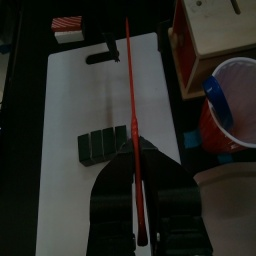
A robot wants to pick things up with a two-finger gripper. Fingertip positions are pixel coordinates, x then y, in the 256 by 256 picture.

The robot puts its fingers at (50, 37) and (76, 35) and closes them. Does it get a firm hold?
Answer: No

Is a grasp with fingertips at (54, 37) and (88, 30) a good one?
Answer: Yes

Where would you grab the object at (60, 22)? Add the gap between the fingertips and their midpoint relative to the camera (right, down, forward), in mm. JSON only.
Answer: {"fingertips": [[54, 41], [88, 27]], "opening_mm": 89, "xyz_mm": [-147, -179, 396]}

